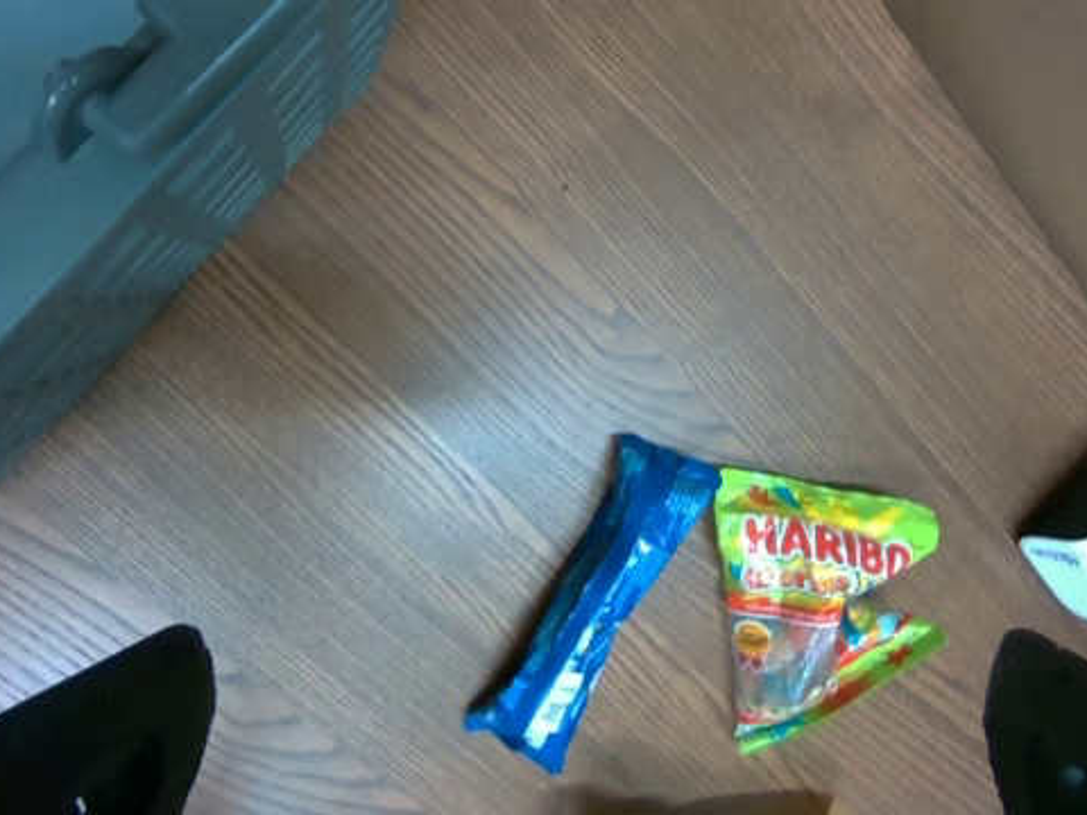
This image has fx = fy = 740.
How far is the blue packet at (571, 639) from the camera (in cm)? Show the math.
Physical span ≈ 18.3 cm
Endpoints: (511, 749), (674, 453)
Apparent span = √((674 - 511)² + (749 - 453)²) = 338 px
Distance from the camera = focal length × physical span / apparent span = 740 × 18.3 / 338 = 40.1 cm
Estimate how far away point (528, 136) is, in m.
0.401
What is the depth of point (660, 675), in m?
0.451
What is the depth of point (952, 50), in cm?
45.1
